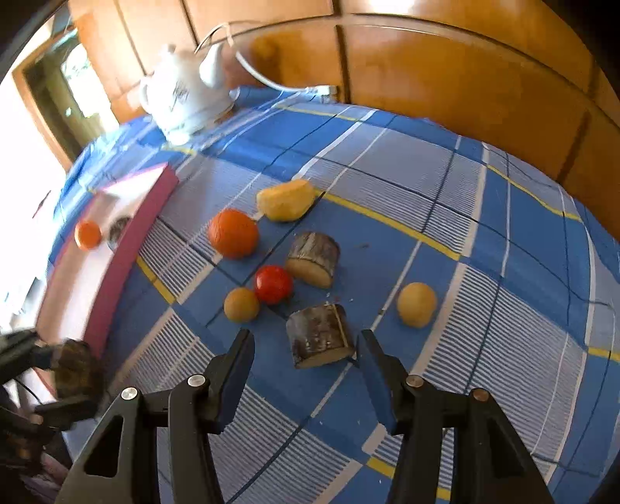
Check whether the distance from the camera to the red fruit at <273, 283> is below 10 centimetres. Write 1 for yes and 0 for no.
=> 0
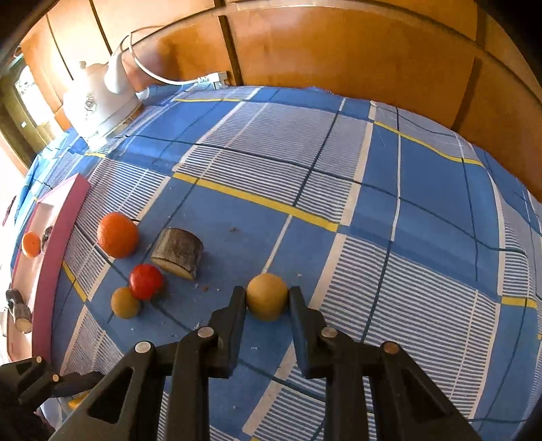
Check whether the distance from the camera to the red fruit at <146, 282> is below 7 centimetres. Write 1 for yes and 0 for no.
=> 0
